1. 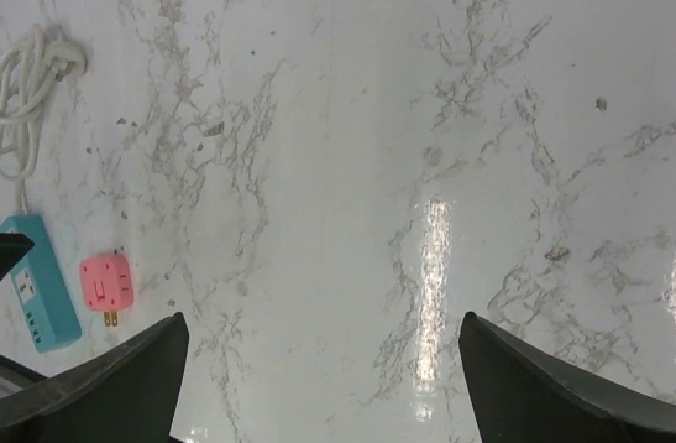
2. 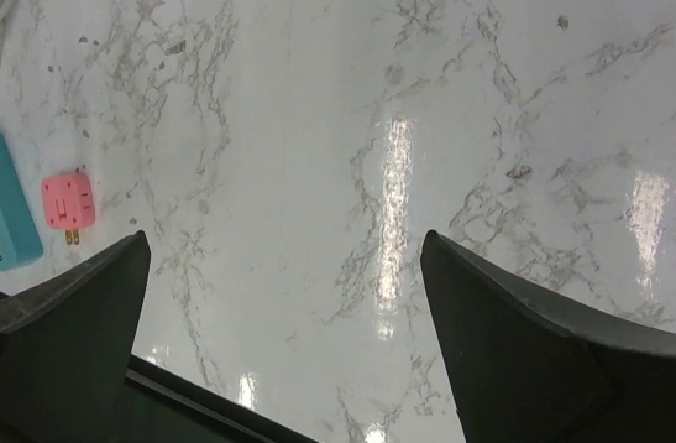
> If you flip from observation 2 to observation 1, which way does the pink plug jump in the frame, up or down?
Down.
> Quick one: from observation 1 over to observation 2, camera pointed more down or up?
Down.
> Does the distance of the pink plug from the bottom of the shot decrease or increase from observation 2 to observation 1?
Decrease.
